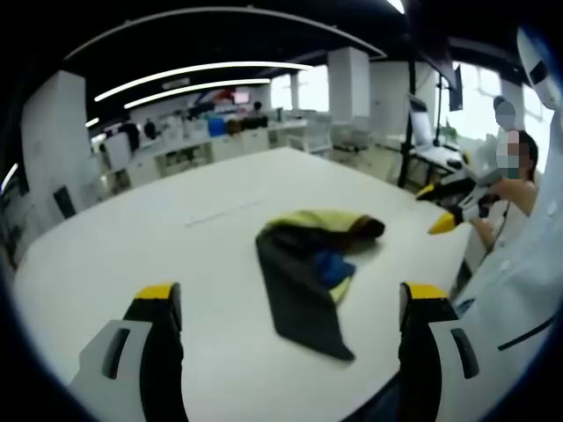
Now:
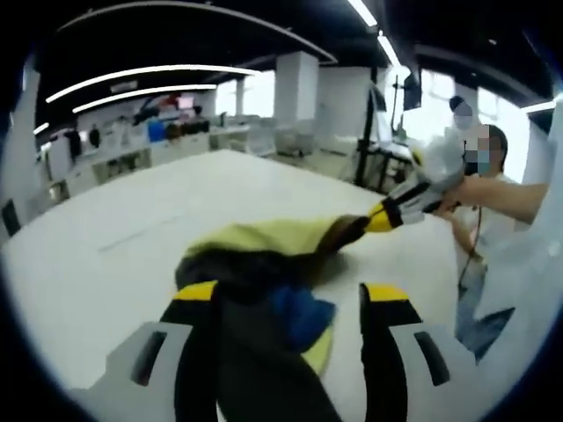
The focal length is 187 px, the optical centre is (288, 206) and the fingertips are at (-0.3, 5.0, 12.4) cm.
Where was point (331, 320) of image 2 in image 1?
[350, 275]
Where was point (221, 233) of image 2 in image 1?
[290, 214]
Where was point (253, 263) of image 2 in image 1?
[308, 234]
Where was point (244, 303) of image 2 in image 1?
[299, 259]
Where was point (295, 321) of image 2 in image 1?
[327, 271]
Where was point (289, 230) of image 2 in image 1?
[334, 216]
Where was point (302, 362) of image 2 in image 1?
[327, 295]
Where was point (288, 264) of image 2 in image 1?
[329, 236]
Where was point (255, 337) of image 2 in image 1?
[303, 277]
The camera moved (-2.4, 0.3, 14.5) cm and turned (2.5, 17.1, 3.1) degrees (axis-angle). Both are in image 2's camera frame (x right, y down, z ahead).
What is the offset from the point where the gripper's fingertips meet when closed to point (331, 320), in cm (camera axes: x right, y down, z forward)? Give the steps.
Same point in image 1: (350, 275)
Lens distortion: too large to triangulate
Depth ≈ 18.9 cm
Right of the camera ≈ 5.1 cm
Down from the camera ≈ 13.6 cm
Offset = (right, down, depth) - fingertips = (5.1, 13.6, 18.9) - (-0.3, 5.0, 12.4) = (5.4, 8.6, 6.5) cm
If I closed now, would that point be between the fingertips? no
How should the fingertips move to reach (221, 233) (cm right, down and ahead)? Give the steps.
Same point in image 1: (290, 214)
Lens distortion: too large to triangulate
Depth ≈ 24.4 cm
Right of the camera ≈ -9.2 cm
Down from the camera ≈ 3.7 cm
Offset = (right, down, depth) - fingertips = (-9.2, 3.7, 24.4) - (-0.3, 5.0, 12.4) = (-8.9, -1.3, 12.0) cm
If I closed now, would that point be between the fingertips? no
